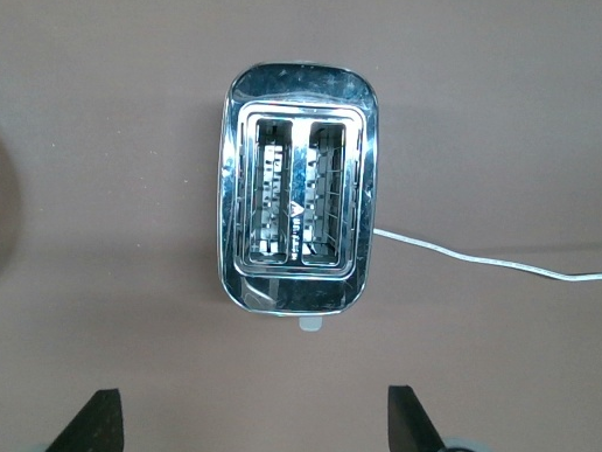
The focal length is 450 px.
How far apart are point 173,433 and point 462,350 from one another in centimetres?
43.7

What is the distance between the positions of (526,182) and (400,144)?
0.618ft

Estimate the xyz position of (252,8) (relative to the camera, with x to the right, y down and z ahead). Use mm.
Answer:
(-64, -285, 591)

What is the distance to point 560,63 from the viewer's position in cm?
62.8

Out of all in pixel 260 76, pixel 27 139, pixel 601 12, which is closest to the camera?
pixel 260 76

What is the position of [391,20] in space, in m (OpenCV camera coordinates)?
(0.120, -0.274, 0.606)

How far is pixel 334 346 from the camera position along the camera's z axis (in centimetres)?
64.7

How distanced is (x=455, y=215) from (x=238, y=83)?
14.49 inches

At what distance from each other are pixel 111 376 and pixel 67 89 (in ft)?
1.307

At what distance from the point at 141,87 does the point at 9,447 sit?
0.545 m

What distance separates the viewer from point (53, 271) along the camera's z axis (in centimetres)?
60.7

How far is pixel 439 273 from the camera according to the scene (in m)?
0.646

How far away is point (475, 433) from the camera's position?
677mm

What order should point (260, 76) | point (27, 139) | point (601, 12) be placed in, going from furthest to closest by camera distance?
point (601, 12)
point (27, 139)
point (260, 76)

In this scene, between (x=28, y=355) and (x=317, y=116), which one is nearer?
(x=317, y=116)

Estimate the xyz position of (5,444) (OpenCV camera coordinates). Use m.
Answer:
(-0.425, 0.314, 0.625)

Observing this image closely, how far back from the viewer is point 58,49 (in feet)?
1.895

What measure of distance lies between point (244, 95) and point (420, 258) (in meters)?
0.353

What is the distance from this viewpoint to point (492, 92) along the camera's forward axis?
0.626 metres

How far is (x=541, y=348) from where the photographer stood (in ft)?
2.197

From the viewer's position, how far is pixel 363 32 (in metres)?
0.605

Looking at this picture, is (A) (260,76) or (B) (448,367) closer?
(A) (260,76)

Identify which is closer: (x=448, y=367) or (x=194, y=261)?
(x=194, y=261)
